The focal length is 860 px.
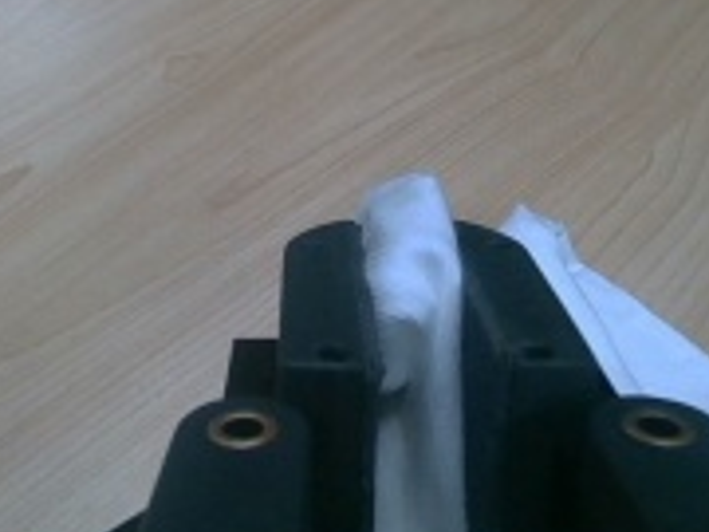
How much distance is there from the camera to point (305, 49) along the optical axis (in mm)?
341

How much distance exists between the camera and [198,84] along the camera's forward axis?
12.58 inches

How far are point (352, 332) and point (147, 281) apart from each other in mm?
195

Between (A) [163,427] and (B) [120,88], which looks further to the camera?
(B) [120,88]

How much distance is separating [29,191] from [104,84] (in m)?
0.06

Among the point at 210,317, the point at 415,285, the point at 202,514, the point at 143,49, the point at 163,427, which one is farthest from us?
the point at 143,49

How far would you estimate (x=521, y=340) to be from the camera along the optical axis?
8.1 cm

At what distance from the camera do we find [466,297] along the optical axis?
0.09m

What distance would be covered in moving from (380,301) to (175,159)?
217 mm

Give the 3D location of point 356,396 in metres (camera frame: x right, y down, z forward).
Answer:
(0.000, 0.012, 0.078)

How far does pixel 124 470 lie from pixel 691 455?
0.19 m

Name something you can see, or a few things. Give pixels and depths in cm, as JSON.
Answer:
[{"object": "white fabric", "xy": [411, 262], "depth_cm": 9.8}]

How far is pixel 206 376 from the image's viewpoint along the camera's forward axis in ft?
0.83

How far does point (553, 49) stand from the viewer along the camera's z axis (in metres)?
0.37

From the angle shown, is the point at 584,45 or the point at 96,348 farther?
the point at 584,45

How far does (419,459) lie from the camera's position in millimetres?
95

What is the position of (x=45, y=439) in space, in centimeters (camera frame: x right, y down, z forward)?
(-8.6, 4.8, 23.3)

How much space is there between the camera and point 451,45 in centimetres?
35.7
